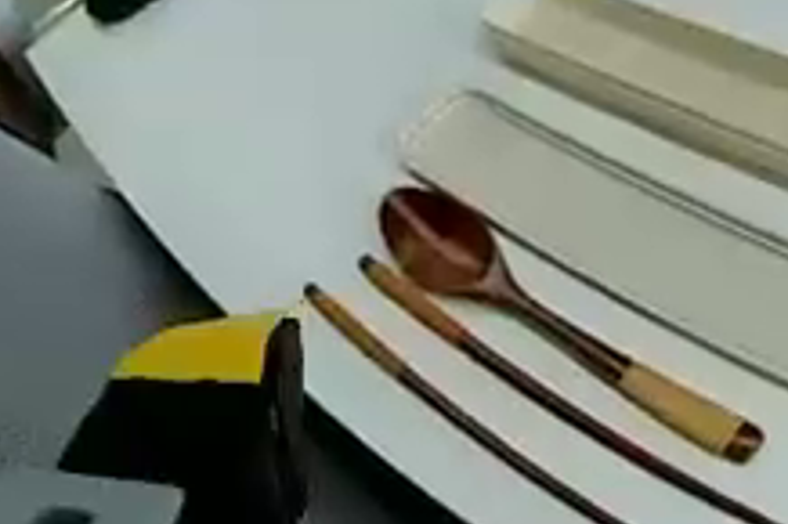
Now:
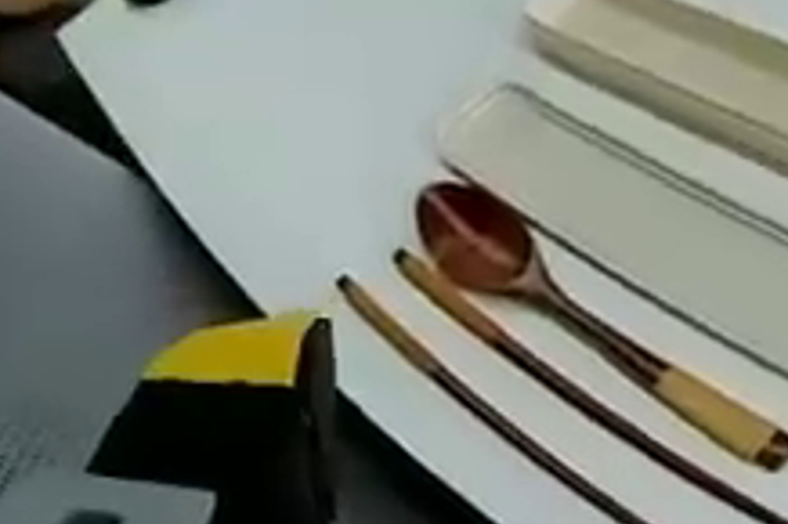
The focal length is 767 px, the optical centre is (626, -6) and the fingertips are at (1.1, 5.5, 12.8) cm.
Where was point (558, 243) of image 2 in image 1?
[520, 245]
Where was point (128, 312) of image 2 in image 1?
[101, 324]
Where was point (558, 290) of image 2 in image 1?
[521, 291]
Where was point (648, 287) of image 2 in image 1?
[611, 285]
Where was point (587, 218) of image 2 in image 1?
[548, 219]
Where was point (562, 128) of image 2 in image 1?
[523, 131]
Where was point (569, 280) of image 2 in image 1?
[531, 280]
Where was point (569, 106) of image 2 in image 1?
[530, 110]
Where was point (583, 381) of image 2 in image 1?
[548, 379]
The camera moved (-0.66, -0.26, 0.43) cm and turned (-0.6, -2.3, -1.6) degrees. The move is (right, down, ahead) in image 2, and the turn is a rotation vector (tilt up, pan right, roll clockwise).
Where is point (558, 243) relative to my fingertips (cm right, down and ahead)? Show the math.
Match in image 1: (520, 245)
Lens distortion: too large to triangulate
Depth by eye ≈ 31.5 cm
Right of the camera ≈ -2.9 cm
Down from the camera ≈ 10.7 cm
Offset = (right, down, depth) − fingertips = (-2.9, 10.7, 31.5) − (1.1, 5.5, 12.8) = (-4.0, 5.2, 18.7) cm
Between the fingers? no
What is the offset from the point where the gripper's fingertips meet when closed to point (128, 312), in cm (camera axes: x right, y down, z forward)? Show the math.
Match in image 1: (101, 324)
Lens distortion: too large to triangulate
Depth by eye ≈ 24.4 cm
Right of the camera ≈ -20.3 cm
Down from the camera ≈ 13.0 cm
Offset = (right, down, depth) − fingertips = (-20.3, 13.0, 24.4) − (1.1, 5.5, 12.8) = (-21.4, 7.5, 11.6) cm
Between the fingers? no
